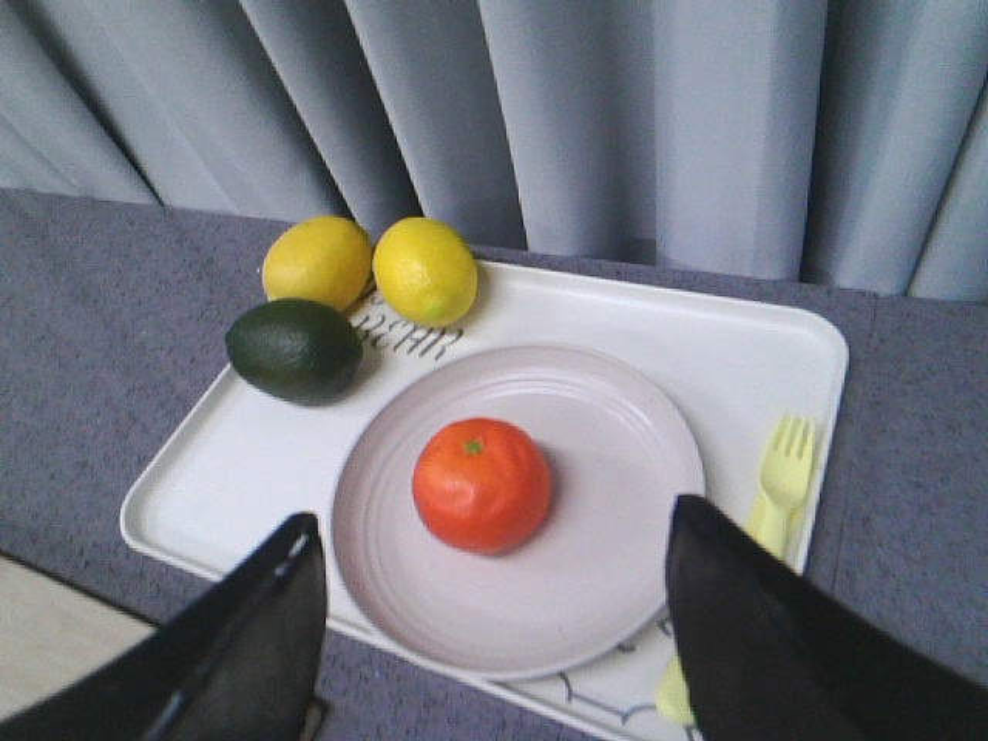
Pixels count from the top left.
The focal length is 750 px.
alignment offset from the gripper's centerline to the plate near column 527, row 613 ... right: 2cm; down: 18cm
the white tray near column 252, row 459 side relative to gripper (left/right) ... left
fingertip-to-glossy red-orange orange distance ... 25cm
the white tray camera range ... 48cm
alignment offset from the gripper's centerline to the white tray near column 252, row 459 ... left: 15cm; down: 16cm
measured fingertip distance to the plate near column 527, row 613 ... 28cm
